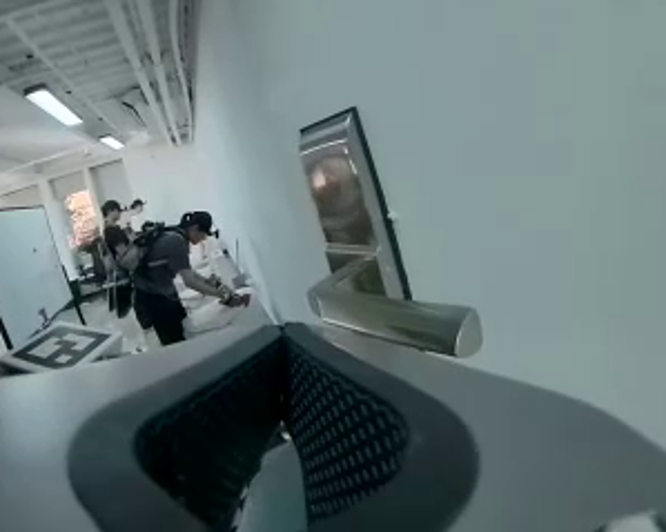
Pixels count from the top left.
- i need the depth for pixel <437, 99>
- Roughly 17.1 cm.
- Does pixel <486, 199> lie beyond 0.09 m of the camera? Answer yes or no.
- Yes.
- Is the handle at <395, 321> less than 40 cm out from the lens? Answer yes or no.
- Yes.
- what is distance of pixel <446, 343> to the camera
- Roughly 15.8 cm.
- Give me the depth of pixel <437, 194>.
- Roughly 20.2 cm.
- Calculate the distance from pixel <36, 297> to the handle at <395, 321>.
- Roughly 280.6 cm.
